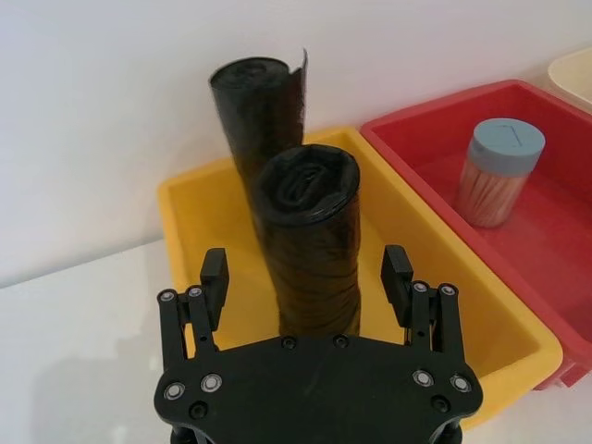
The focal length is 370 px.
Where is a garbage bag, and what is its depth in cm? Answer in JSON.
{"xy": [311, 237], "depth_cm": 13.4}
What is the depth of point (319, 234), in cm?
13.4
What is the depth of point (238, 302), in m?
0.294
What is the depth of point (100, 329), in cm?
28.2
